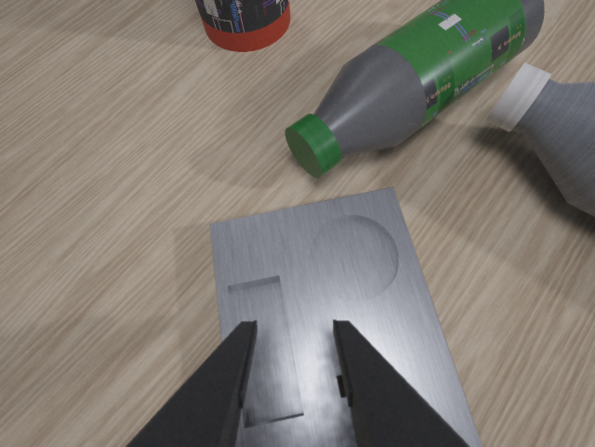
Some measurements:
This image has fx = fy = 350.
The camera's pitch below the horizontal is 67°.
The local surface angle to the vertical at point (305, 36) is 90°.
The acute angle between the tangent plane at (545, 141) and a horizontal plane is 88°.
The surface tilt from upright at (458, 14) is 90°.
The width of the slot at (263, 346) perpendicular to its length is 2.5 cm.
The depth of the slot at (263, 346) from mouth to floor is 1.3 cm.
